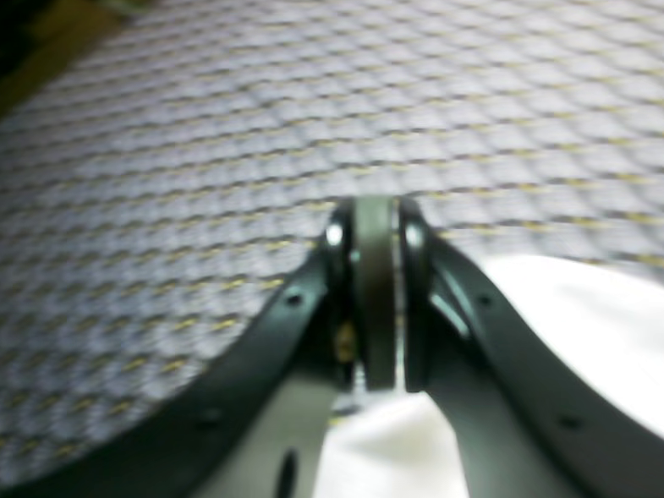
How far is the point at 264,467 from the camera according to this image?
0.063 metres

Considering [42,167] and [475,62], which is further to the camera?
[42,167]

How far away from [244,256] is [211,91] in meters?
0.178

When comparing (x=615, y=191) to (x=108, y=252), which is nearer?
(x=615, y=191)

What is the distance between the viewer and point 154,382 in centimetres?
28.9

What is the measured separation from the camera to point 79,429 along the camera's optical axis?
0.294 metres

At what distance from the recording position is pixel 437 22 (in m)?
0.355

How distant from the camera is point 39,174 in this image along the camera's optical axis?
1.472 ft

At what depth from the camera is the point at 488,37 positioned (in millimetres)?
328

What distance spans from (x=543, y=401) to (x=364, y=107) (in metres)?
0.306

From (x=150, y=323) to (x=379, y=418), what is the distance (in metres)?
0.168

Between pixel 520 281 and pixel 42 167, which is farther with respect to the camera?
pixel 42 167

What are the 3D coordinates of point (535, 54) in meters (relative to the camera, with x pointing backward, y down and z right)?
(-0.305, -0.133, 0.140)

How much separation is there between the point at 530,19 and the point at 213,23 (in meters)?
0.297

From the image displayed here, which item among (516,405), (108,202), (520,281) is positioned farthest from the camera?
(108,202)

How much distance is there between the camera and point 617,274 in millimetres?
215

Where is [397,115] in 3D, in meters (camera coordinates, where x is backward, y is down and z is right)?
(-0.323, -0.093, 0.047)

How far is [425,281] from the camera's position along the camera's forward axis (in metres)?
0.091

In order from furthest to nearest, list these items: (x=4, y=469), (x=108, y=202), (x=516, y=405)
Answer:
(x=108, y=202) > (x=4, y=469) > (x=516, y=405)

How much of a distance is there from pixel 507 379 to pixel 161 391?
26.2 centimetres

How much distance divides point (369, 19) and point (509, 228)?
0.234m

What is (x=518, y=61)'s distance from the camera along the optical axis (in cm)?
30.6

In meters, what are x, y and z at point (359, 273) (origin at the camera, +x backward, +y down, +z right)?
(-0.096, 0.005, 0.006)
